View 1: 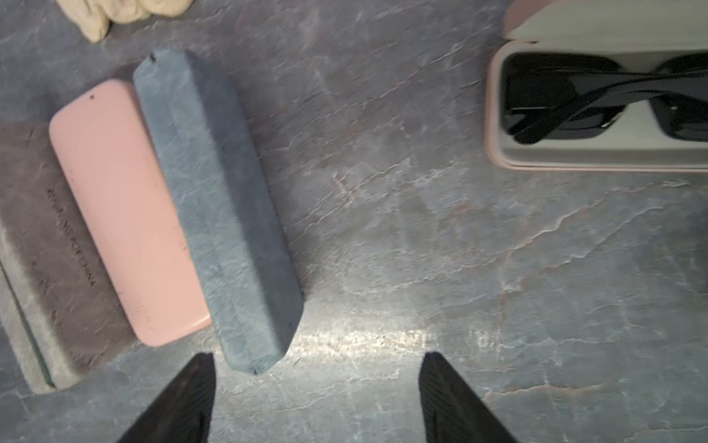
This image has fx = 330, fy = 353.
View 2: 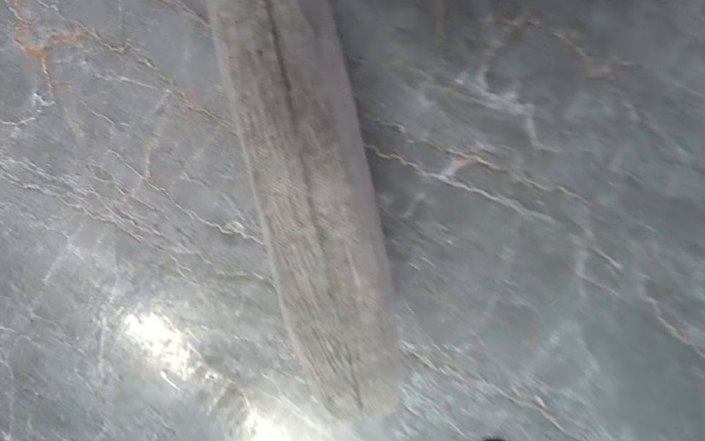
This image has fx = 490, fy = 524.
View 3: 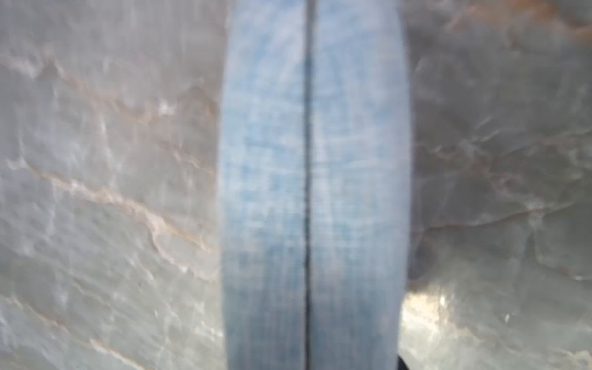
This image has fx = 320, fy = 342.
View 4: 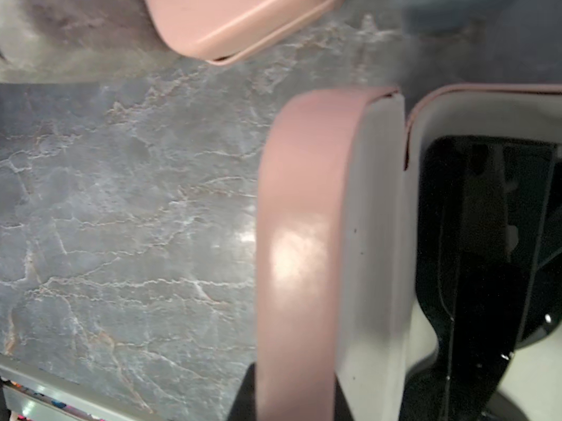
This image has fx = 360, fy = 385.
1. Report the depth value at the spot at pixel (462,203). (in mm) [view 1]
~218 millimeters.
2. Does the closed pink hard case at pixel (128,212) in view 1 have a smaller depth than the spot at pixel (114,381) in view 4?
Yes.
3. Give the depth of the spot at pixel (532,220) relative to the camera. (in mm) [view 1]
~218 millimeters.
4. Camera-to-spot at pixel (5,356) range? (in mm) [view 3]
~165 millimeters.
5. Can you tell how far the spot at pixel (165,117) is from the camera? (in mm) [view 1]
~153 millimeters.
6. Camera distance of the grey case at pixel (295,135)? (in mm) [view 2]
~133 millimeters.
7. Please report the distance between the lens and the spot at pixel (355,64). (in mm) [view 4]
~125 millimeters.
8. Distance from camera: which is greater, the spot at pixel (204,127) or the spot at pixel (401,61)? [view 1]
The spot at pixel (401,61).
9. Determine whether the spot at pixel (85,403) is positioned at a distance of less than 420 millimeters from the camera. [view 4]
Yes.
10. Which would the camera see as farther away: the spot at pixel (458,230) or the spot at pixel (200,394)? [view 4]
The spot at pixel (200,394).
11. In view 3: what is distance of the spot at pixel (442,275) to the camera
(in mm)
~104 millimeters.
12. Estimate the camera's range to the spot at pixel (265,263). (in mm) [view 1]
~177 millimeters.
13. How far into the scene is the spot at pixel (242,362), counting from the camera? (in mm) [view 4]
~185 millimeters.
